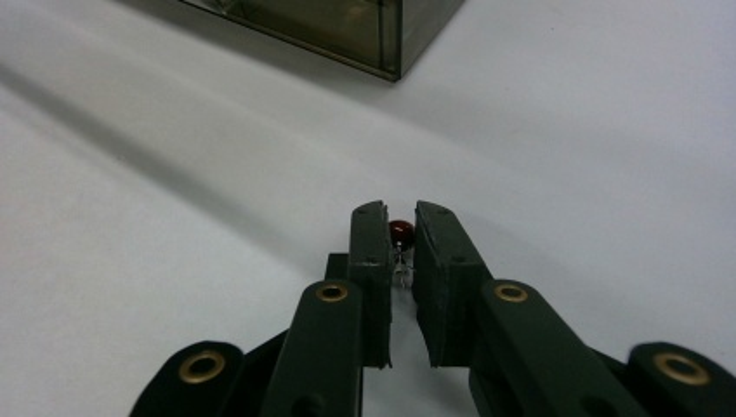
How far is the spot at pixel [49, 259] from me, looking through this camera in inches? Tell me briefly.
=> From the lens, the spot at pixel [49, 259] is about 4.8 inches away.
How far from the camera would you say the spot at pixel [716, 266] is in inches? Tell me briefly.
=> Relative to the camera, the spot at pixel [716, 266] sits at a depth of 4.2 inches.
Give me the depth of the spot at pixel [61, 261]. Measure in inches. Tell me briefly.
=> The z-distance from the camera to the spot at pixel [61, 261] is 4.8 inches.
